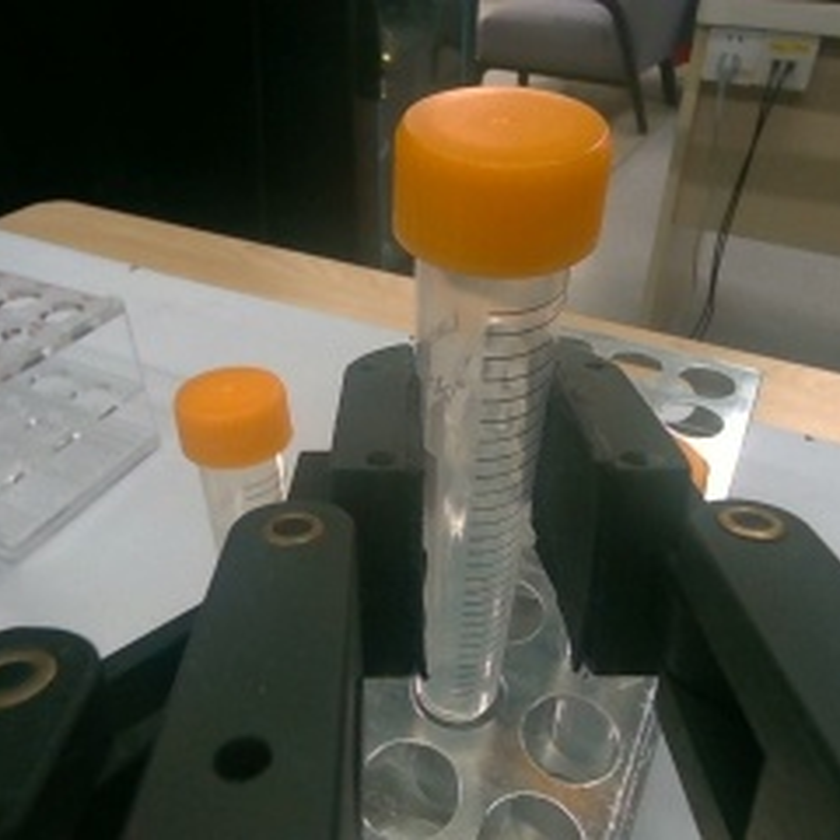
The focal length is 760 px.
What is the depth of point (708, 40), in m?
1.28
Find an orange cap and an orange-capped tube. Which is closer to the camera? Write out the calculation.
Orange cap: at (502, 148), depth ≈ 6.6 cm
Orange-capped tube: at (229, 404), depth ≈ 13.9 cm
Depths: 6.6 < 13.9
Answer: orange cap
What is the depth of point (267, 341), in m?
0.41
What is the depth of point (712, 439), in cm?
22.3
